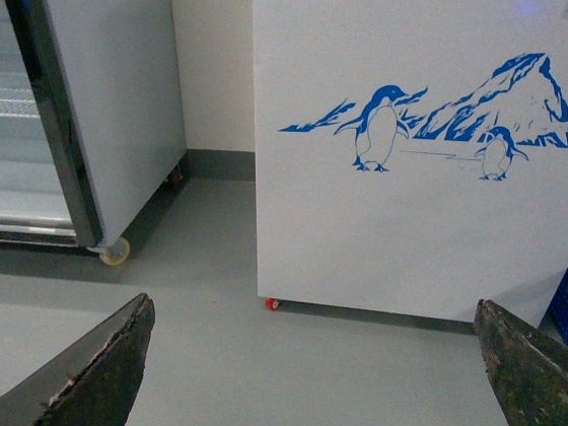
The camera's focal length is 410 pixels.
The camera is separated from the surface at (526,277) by 64.0 cm.
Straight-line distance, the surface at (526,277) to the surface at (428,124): 31.1 cm.
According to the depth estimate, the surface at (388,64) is 52.0 cm from the camera.
